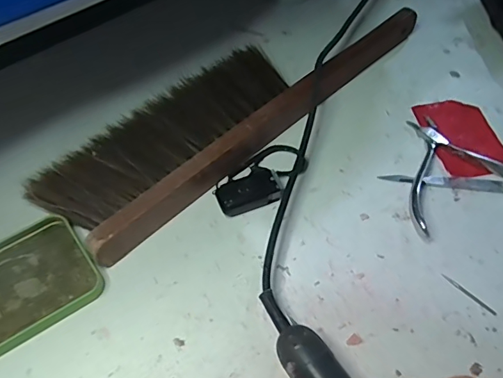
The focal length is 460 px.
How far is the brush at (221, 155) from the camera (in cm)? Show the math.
Edge pixels: (91, 251), (407, 6)
Actual size across the line of sight ≈ 33.3 cm
Size in the image = √((407 − 91)² + (251 − 6)²) = 400 px
Distance from the camera = focal length × actual size ÷ size in the image = 460 × 33.3 ÷ 400 = 38.3 cm
